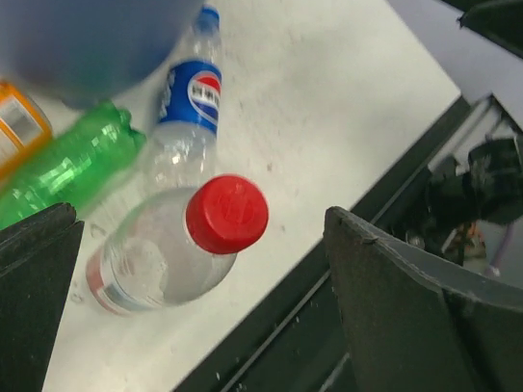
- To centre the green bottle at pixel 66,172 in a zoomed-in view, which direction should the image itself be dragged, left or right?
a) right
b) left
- a) right
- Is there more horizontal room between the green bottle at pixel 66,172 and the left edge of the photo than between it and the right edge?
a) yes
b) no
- b) no
